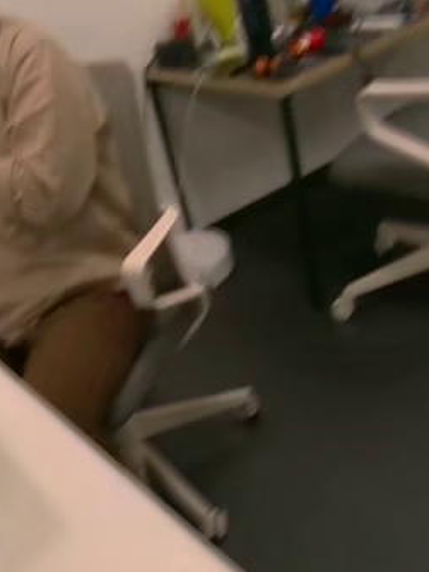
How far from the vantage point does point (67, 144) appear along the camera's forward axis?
0.986m

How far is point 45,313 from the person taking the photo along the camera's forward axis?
1.134 metres

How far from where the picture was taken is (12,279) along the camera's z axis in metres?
1.111

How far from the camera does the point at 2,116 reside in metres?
1.002

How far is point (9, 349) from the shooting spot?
46.52 inches

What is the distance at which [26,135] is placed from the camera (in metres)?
0.979

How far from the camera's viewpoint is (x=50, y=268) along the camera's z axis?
1110mm

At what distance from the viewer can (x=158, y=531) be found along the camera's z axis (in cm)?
60.4

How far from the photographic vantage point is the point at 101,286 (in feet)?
3.726
